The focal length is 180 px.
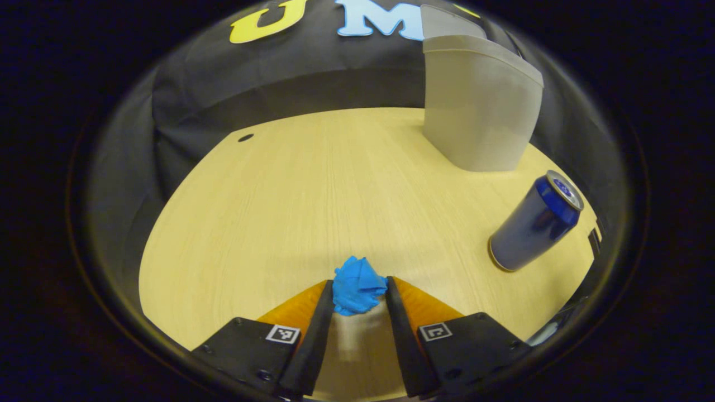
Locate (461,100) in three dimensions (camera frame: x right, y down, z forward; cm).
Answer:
(17.4, -19.9, 21.0)

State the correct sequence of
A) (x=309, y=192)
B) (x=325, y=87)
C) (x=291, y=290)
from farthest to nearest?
(x=325, y=87), (x=309, y=192), (x=291, y=290)

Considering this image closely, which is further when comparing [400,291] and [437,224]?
[437,224]

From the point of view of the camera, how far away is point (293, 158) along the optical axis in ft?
1.104

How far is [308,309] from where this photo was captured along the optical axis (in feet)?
0.300

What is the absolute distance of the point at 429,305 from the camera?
89 millimetres

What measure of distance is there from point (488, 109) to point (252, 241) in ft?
1.302

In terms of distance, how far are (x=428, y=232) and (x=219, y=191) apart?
0.374 m

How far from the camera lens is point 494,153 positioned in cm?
23.6

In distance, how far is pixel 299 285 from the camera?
0.517ft

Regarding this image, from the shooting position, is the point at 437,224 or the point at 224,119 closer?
the point at 437,224

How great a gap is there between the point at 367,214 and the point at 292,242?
9.9cm

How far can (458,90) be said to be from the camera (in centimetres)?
20.1

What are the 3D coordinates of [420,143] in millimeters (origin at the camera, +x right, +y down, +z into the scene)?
(144, -161, 361)

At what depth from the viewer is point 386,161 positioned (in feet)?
1.012

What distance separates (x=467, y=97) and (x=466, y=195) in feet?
0.595

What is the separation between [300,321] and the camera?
0.249 ft

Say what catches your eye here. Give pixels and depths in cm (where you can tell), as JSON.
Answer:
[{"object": "table", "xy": [268, 206], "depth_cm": 24.1}, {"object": "crumpled paper", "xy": [357, 285]}]
